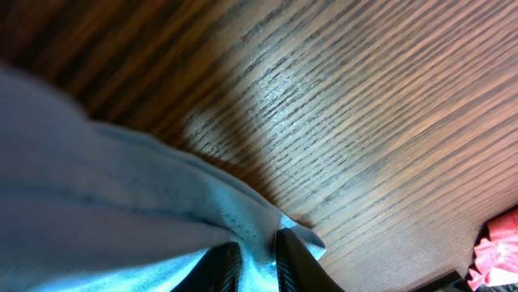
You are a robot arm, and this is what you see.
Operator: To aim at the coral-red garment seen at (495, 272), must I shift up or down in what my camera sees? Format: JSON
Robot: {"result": "down"}
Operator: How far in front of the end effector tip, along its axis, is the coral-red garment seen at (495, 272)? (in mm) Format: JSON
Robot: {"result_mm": 91}
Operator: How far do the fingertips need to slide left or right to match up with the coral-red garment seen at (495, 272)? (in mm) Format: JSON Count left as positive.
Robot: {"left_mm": -208}
